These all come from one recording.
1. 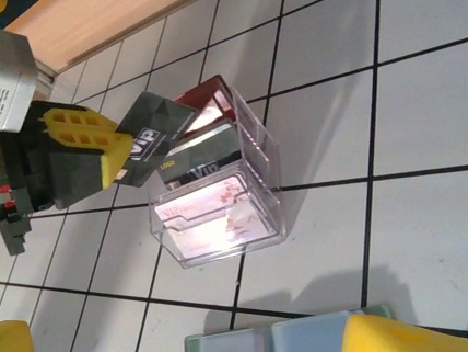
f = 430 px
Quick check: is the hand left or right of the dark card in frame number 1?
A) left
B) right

B

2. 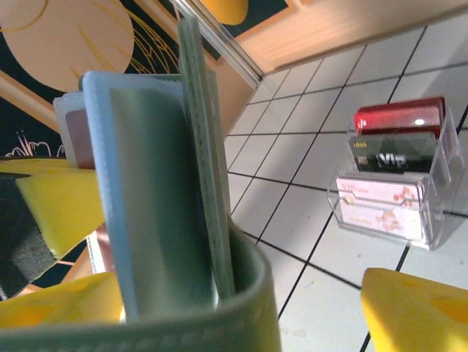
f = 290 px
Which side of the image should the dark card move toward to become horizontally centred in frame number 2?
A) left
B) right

A

